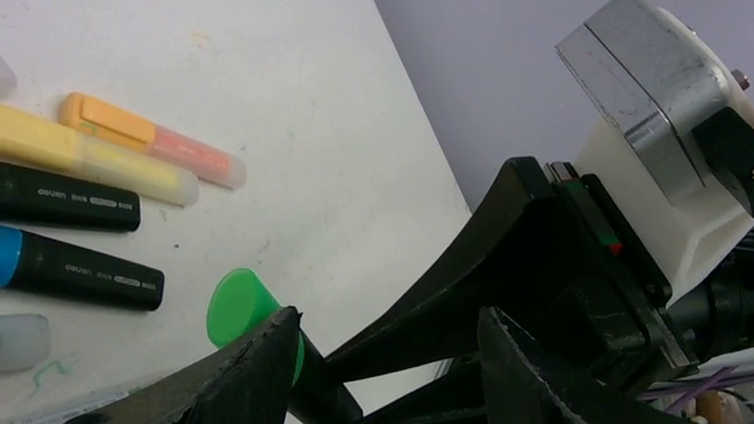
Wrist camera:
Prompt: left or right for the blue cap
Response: Pretty sure it's left.

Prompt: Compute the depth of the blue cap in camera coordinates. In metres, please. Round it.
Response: I'd say 0.22 m.

